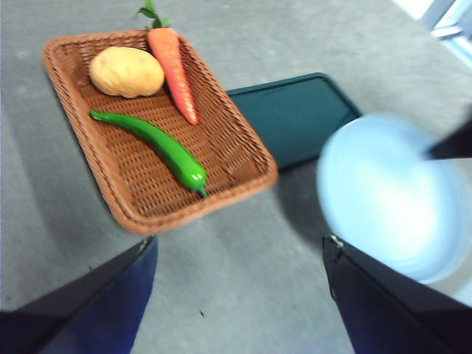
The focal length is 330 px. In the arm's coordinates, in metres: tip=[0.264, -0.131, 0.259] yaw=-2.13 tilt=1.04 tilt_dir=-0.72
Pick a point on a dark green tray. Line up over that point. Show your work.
Dark green tray: at (293, 113)
Going straight down, the gripper lands: below the image
Error right in the image ≈ 0.147 m
Error up in the image ≈ 0.360 m
Image right, in the arm's axes = (cos(yaw), sin(yaw)) = (cos(-2.13), sin(-2.13)) = (-0.531, -0.848)
Image up, in the arm's axes = (-sin(yaw), cos(yaw)) = (0.848, -0.531)
Move = error right * image right + error up * image up = 0.147 * (-0.531, -0.848) + 0.360 * (0.848, -0.531) = (0.227, -0.316) m
Goal = tip + move = (0.264, -0.131) + (0.227, -0.316) = (0.491, -0.447) m
Length of the move = sqrt(0.227^2 + (-0.316)^2) = 0.389 m
Lined up to begin with (within 0.02 m)? 0.389 >= 0.02, so no
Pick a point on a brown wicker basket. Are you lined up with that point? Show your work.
Brown wicker basket: at (148, 202)
Going straight down, the gripper lands: below the image
Error right in the image ≈ -0.053 m
Error up in the image ≈ 0.153 m
Image right, in the arm's axes = (cos(yaw), sin(yaw)) = (cos(-2.13), sin(-2.13)) = (-0.531, -0.848)
Image up, in the arm's axes = (-sin(yaw), cos(yaw)) = (0.848, -0.531)
Move = error right * image right + error up * image up = -0.053 * (-0.531, -0.848) + 0.153 * (0.848, -0.531) = (0.158, -0.036) m
Goal = tip + move = (0.264, -0.131) + (0.158, -0.036) = (0.422, -0.167) m
Length of the move = sqrt(0.158^2 + (-0.036)^2) = 0.162 m
Lined up (within 0.02 m)? 0.162 >= 0.02, so no
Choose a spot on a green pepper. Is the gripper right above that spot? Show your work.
Green pepper: at (187, 169)
Going straight down, the gripper lands: below the image
Error right in the image ≈ -0.015 m
Error up in the image ≈ 0.184 m
Image right, in the arm's axes = (cos(yaw), sin(yaw)) = (cos(-2.13), sin(-2.13)) = (-0.531, -0.848)
Image up, in the arm's axes = (-sin(yaw), cos(yaw)) = (0.848, -0.531)
Move = error right * image right + error up * image up = -0.015 * (-0.531, -0.848) + 0.184 * (0.848, -0.531) = (0.164, -0.085) m
Goal = tip + move = (0.264, -0.131) + (0.164, -0.085) = (0.428, -0.216) m
Length of the move = sqrt(0.164^2 + (-0.085)^2) = 0.185 m
Lined up (within 0.02 m)? 0.185 >= 0.02, so no
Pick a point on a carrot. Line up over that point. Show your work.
Carrot: at (163, 38)
Going straight down, the gripper lands: below the image
Error right in the image ≈ -0.070 m
Error up in the image ≈ 0.368 m
Image right, in the arm's axes = (cos(yaw), sin(yaw)) = (cos(-2.13), sin(-2.13)) = (-0.531, -0.848)
Image up, in the arm's axes = (-sin(yaw), cos(yaw)) = (0.848, -0.531)
Move = error right * image right + error up * image up = -0.070 * (-0.531, -0.848) + 0.368 * (0.848, -0.531) = (0.349, -0.136) m
Goal = tip + move = (0.264, -0.131) + (0.349, -0.136) = (0.613, -0.267) m
Length of the move = sqrt(0.349^2 + (-0.136)^2) = 0.375 m
Lined up to begin with (within 0.02 m)? 0.375 >= 0.02, so no
